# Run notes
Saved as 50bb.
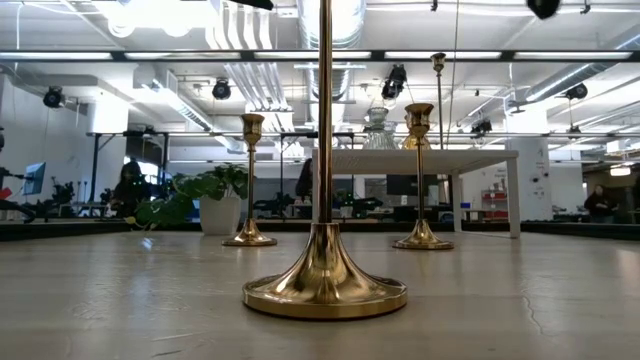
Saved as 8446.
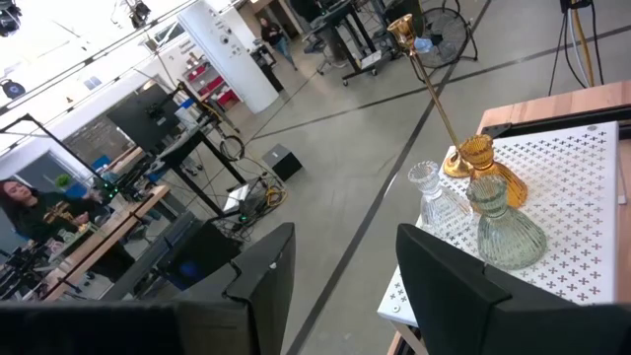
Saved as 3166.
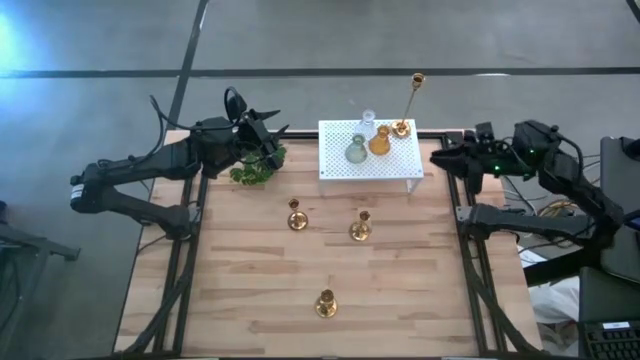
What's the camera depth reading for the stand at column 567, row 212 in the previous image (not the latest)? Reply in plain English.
It's 0.35 m away.
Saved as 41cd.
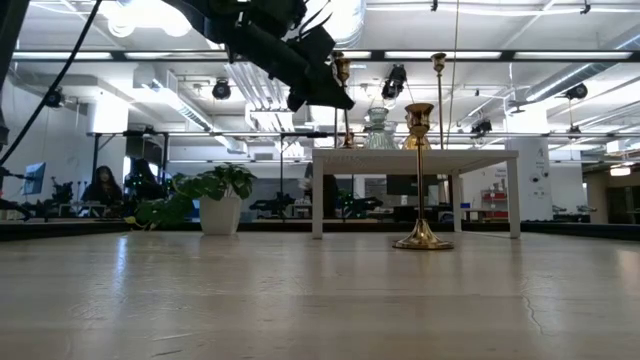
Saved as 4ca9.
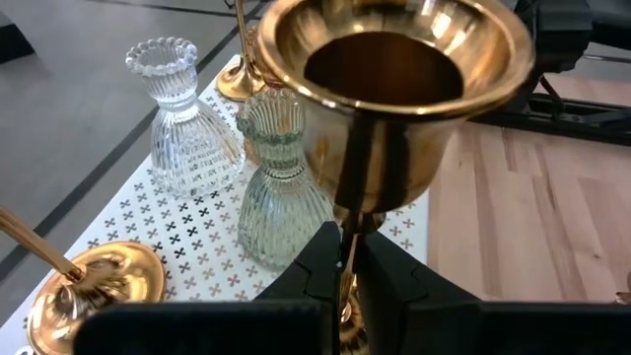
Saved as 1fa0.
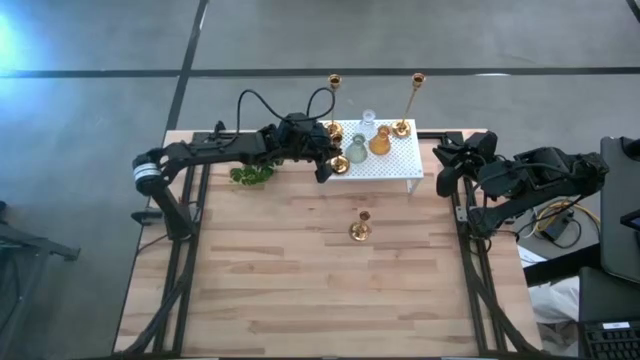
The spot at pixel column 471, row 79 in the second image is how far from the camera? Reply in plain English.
That's 2.72 m.
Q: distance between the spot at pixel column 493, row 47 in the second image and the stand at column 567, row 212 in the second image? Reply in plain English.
Looks like 3.13 m.
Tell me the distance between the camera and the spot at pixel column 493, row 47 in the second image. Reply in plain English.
Roughly 2.89 m from the viewpoint.
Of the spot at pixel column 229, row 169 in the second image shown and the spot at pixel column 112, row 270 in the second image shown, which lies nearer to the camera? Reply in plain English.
The spot at pixel column 112, row 270 in the second image shown is in front.
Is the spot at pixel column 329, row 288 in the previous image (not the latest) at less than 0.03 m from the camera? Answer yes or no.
No.
